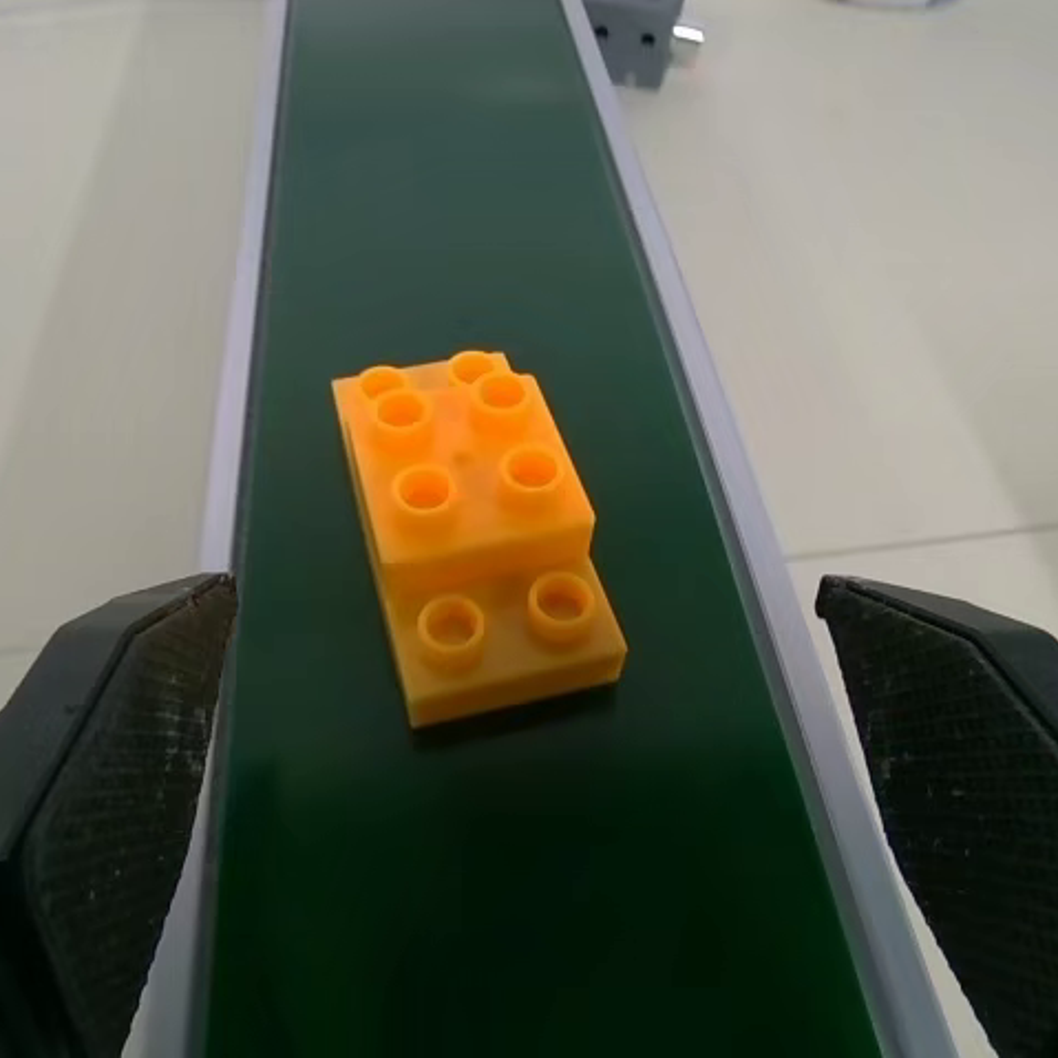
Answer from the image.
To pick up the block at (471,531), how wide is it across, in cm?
about 2.9 cm
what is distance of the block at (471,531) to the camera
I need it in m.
about 0.113 m
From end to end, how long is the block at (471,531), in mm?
about 52 mm
